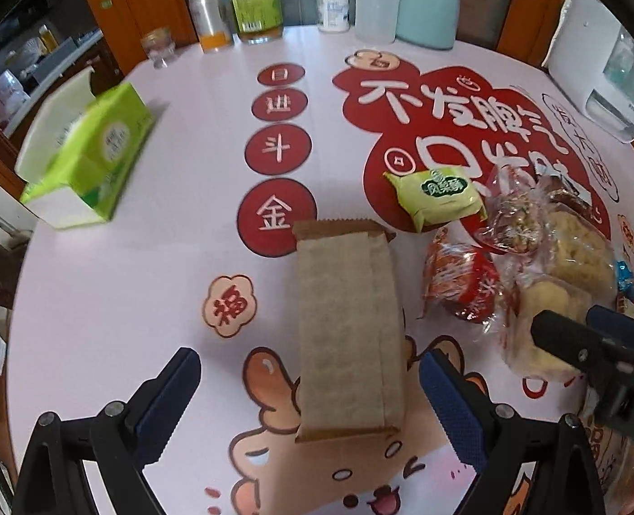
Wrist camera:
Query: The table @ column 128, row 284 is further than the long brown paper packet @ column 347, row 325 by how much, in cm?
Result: 3
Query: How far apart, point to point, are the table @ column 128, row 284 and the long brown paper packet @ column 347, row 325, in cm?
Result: 16
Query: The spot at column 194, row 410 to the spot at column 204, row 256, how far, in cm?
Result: 10
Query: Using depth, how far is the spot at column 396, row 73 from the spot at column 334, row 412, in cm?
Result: 34
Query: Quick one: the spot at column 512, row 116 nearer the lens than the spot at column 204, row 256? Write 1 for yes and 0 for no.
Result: 0
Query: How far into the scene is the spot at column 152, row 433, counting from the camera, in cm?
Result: 6
